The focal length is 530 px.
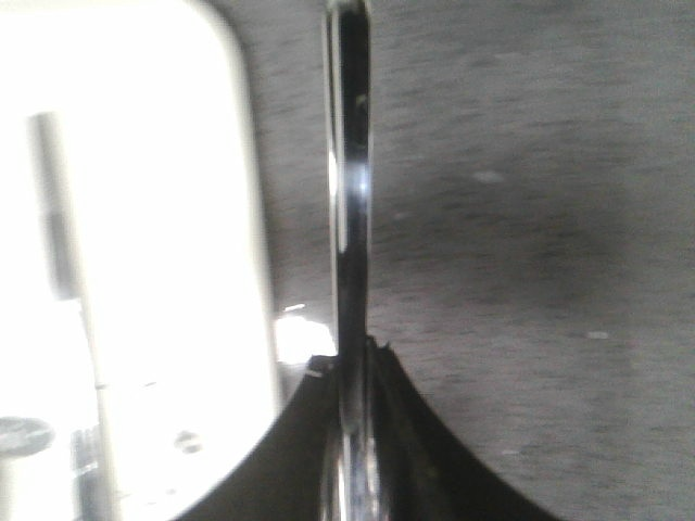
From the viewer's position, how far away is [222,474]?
0.227 metres

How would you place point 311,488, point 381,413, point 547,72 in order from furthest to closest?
1. point 547,72
2. point 381,413
3. point 311,488

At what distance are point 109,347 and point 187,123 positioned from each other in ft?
0.322

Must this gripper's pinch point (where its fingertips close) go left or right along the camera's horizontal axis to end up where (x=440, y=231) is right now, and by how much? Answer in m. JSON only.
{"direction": "right", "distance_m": 0.037}

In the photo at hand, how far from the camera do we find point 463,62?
0.217 meters

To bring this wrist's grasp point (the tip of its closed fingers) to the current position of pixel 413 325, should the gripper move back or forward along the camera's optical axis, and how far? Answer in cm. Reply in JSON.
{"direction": "forward", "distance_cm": 10.7}

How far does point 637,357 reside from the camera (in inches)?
8.82

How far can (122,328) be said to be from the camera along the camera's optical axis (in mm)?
223

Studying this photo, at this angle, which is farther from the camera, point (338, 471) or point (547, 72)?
point (547, 72)

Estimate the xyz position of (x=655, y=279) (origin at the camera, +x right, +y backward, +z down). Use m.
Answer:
(0.128, -0.222, 0.013)

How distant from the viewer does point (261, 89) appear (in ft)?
0.713

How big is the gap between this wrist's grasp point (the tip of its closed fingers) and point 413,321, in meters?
0.110

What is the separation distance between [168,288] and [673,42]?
22.7 cm

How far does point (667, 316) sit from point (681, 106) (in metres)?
0.085

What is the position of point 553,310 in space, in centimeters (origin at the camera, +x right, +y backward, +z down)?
(8.7, -22.3, 2.6)

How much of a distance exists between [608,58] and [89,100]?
20.8 centimetres

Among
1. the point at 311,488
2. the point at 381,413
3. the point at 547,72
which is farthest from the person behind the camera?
the point at 547,72

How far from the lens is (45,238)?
0.220 meters

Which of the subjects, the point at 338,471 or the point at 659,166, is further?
the point at 659,166

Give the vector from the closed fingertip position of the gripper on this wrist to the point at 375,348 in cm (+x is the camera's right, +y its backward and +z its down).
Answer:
(0.4, -1.0, -0.8)

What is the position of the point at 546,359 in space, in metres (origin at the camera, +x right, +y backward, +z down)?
(0.085, -0.224, 0.047)

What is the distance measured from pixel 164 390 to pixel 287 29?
0.512ft

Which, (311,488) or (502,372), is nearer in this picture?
(311,488)

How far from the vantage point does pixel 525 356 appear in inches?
8.83

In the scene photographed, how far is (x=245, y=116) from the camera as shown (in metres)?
0.214

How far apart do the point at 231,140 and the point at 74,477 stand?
0.156 m

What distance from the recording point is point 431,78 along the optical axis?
0.712ft
